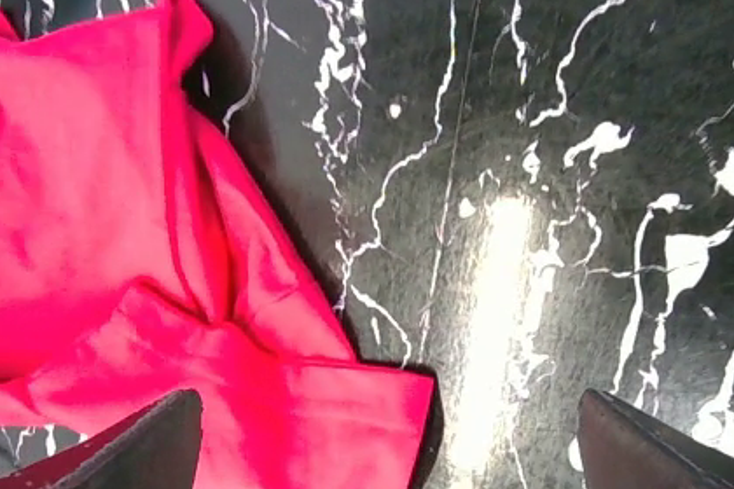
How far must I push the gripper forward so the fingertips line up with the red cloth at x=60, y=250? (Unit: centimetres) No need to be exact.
I'd say 15 centimetres.

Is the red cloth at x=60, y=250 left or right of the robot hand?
Left for the red cloth at x=60, y=250.

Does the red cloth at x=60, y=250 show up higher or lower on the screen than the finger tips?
In the image, the red cloth at x=60, y=250 appears higher than the finger tips.

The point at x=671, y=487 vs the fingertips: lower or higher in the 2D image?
The point at x=671, y=487 is lower in the 2D image.

